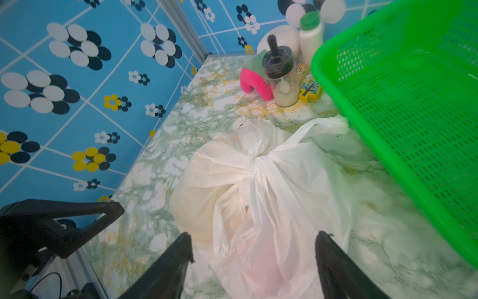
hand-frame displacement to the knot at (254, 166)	Right 0.9 cm; down 4.7 cm; forward 14.5 cm.
